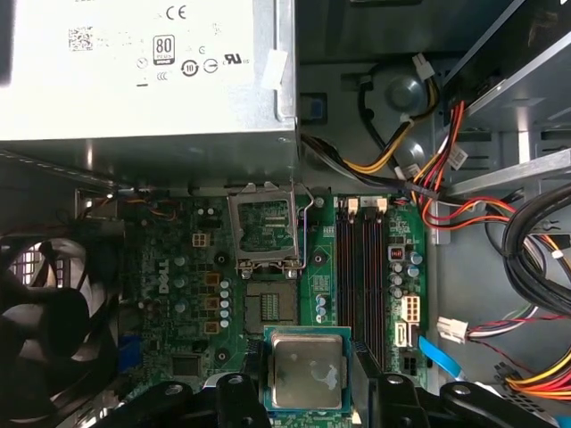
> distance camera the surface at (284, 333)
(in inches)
Looks like 6.0 inches.
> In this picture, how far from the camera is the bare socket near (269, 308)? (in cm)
Depth: 27.1 centimetres.
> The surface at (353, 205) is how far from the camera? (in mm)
Roughly 257 millimetres.
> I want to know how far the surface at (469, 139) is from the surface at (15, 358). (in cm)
About 31.5 centimetres.
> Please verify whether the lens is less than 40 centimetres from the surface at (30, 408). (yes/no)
yes
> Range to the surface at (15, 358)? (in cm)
About 15.8 centimetres.
